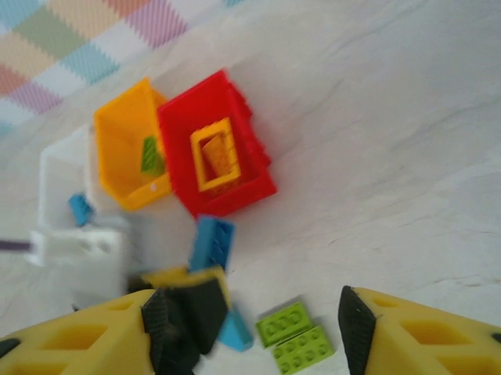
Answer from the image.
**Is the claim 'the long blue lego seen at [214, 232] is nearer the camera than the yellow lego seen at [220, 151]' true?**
Yes

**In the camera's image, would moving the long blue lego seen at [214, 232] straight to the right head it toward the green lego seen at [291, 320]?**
Yes

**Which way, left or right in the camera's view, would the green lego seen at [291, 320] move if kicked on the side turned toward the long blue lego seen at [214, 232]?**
Right

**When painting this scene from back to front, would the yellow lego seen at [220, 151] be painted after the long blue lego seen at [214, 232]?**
No

